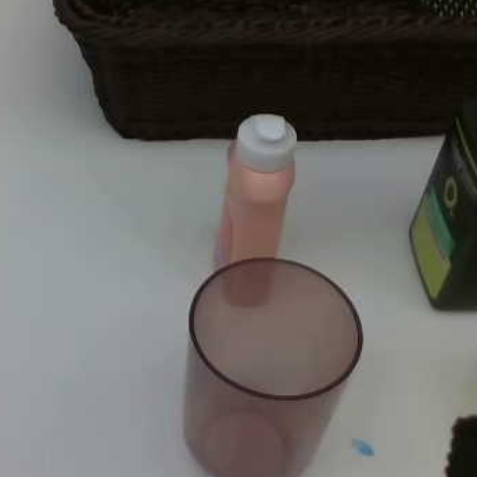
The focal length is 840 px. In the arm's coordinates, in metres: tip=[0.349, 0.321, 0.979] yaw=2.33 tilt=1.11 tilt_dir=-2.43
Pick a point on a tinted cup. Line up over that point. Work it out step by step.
Tinted cup: pixel (273, 370)
Where the gripper would land: below the picture
Error right in the picture ≈ 0.072 m
Error up in the picture ≈ 0.140 m
Picture right, in the arm's axes = (cos(yaw), sin(yaw)) = (cos(2.33), sin(2.33)) = (-0.688, 0.725)
Picture up, in the arm's axes = (-sin(yaw), cos(yaw)) = (-0.725, -0.688)
Move = error right * picture right + error up * picture up = 0.072 * (-0.688, 0.725) + 0.140 * (-0.725, -0.688) = (-0.151, -0.044) m
Goal = tip + move = (0.349, 0.321) + (-0.151, -0.044) = (0.198, 0.277) m
Length of the move = sqrt((-0.151)^2 + (-0.044)^2) = 0.157 m
Lined up before moving (within 0.02 m)? 0.157 >= 0.02, so no
